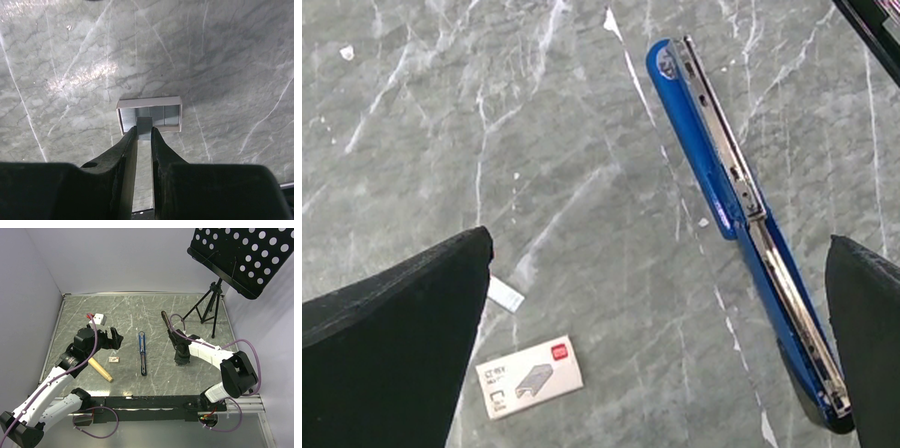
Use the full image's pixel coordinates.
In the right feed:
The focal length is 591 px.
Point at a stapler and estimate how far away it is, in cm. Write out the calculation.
Location: (720, 166)
Endpoints: (662, 41), (844, 431)
Size in pixels = √((844 − 662)² + (431 − 41)²) = 430 px
True size ≈ 28.5 cm
Depth = focal length × true size ÷ size in pixels = 591 × 28.5 ÷ 430 = 39.2 cm
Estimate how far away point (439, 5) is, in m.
0.405
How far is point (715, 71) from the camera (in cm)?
44.6
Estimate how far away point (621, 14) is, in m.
0.440
